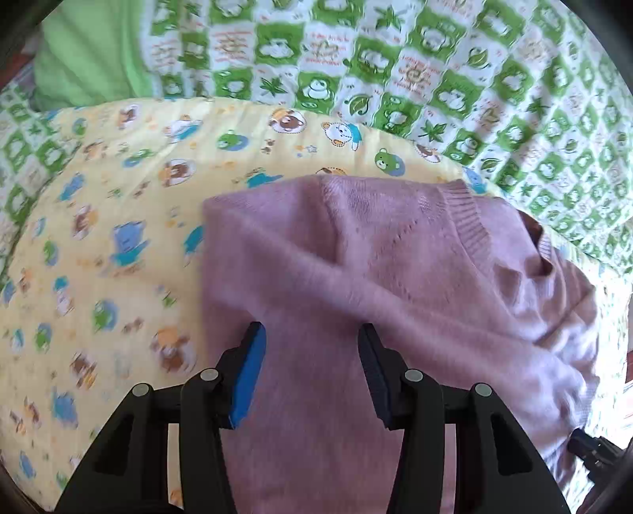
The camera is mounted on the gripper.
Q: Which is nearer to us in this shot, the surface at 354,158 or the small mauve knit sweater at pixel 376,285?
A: The small mauve knit sweater at pixel 376,285.
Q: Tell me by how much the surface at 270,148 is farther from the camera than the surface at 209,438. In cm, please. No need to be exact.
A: About 14 cm.
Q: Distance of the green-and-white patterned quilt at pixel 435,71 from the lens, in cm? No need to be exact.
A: About 15 cm.
